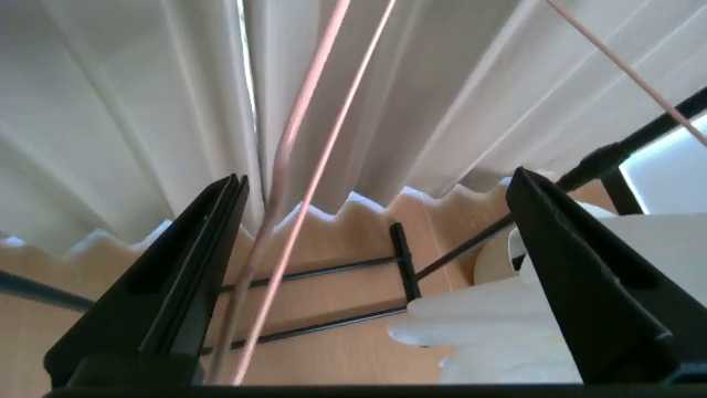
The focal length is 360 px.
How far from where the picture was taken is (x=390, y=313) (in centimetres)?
111.5

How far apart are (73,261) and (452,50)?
114.2 cm

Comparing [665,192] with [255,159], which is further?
[665,192]

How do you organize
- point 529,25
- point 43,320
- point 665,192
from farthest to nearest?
point 665,192, point 43,320, point 529,25

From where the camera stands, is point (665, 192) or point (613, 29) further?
point (665, 192)

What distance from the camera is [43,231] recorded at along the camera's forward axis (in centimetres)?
91.5

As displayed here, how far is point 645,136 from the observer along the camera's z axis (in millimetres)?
387

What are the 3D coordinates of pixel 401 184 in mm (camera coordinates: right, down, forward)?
(159, -45, 1074)

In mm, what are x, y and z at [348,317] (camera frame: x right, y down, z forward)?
(0, 361, 1086)

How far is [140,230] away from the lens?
1.035 meters

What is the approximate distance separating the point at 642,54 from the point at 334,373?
1.067 meters

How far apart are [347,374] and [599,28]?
1.002 meters

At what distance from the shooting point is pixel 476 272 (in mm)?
1188

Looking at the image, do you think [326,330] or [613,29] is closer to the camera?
[613,29]

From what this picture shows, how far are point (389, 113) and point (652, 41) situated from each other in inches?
20.98

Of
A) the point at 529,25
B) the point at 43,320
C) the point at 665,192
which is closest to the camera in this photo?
the point at 529,25

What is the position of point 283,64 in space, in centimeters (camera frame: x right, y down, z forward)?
(-9.6, -19.9, 52.8)

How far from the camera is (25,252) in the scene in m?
1.010

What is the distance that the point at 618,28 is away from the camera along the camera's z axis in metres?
0.636

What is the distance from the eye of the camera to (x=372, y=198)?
1.182 meters

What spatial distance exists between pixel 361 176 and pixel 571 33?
2.007 feet

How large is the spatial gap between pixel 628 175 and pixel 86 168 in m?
1.773

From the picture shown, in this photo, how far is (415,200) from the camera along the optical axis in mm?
1294
